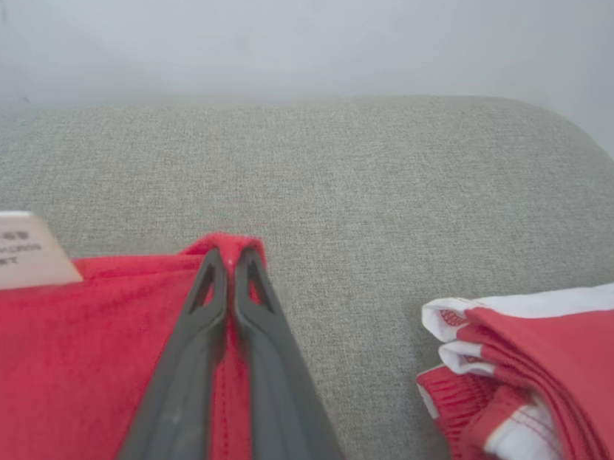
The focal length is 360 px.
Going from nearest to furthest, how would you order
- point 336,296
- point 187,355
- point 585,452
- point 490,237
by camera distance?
point 187,355 < point 585,452 < point 336,296 < point 490,237

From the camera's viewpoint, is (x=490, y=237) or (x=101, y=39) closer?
(x=490, y=237)

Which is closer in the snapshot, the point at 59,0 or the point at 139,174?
the point at 139,174

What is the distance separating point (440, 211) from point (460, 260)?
3.1 cm

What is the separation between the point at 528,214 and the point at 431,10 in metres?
0.215

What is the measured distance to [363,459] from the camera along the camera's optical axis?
5.41 inches

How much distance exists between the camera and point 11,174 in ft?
0.609

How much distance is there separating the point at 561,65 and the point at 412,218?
31.9 centimetres

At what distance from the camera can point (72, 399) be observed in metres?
0.129

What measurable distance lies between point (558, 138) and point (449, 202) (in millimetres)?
120

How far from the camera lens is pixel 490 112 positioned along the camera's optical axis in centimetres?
28.4

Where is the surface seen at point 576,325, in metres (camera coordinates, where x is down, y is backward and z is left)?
(0.036, -0.148, -0.098)

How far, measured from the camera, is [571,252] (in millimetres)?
214

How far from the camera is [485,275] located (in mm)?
193

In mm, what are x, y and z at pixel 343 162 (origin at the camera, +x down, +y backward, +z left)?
(-40, -225, -21)

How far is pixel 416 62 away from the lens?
38.2 cm

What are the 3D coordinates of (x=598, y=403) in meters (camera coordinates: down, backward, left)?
(0.046, -0.105, -0.077)

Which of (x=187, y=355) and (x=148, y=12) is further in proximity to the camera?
(x=148, y=12)

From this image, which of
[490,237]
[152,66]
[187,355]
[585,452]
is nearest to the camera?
[187,355]

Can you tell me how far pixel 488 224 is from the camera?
0.213m

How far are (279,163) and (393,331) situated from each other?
0.112 meters

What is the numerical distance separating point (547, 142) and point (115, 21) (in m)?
0.348

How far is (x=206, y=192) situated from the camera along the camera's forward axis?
0.643ft
